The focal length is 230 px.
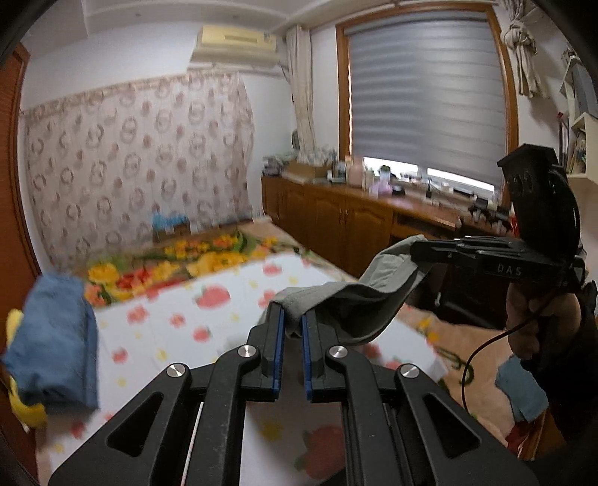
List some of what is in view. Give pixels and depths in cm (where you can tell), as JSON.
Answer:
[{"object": "soft grey-green cloth pants", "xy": [359, 299], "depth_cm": 14.6}, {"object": "cream air conditioner", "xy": [236, 49]}]

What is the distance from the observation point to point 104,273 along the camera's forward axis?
1002 mm

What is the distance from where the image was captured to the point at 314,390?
0.217 ft

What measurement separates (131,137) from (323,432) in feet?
7.321

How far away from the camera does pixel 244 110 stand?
1949 millimetres

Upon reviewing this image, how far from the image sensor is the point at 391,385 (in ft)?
0.211

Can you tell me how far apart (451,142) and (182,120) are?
2.199 meters

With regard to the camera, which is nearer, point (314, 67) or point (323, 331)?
point (323, 331)

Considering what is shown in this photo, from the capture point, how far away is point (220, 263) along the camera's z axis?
116.4 cm

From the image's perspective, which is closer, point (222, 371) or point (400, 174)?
point (222, 371)

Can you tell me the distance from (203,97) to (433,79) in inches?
77.10

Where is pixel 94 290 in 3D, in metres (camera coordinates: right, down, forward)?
(-1.010, 0.196, 0.850)

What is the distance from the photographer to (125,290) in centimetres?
89.6

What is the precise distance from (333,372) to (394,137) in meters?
1.964

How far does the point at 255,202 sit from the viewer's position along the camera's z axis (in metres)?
2.388

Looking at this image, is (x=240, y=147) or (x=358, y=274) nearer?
(x=358, y=274)

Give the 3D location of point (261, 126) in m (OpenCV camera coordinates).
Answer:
(-0.320, -1.284, 2.125)

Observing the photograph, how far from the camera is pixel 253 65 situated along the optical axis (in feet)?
5.781
